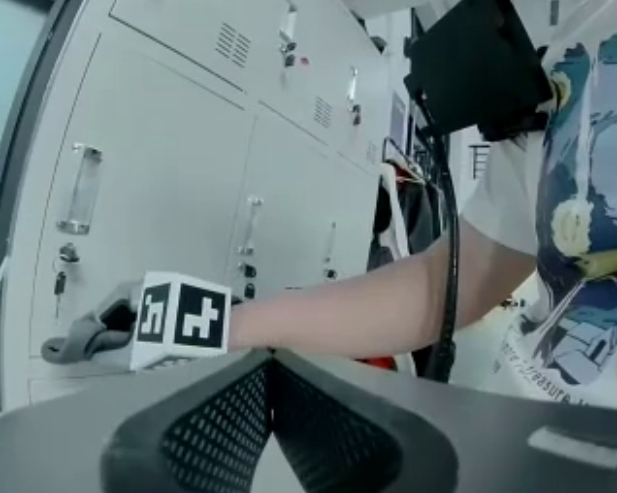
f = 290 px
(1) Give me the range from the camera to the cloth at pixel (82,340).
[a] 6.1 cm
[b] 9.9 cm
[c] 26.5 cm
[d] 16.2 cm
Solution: c
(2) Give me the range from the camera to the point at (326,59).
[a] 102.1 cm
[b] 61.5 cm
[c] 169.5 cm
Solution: b
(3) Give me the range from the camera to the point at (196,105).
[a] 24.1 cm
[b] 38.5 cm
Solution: b
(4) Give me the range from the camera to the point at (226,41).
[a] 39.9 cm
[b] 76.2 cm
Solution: a
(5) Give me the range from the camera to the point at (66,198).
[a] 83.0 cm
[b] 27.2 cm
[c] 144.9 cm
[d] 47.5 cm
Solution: b
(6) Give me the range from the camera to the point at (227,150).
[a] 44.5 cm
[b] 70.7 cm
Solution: a
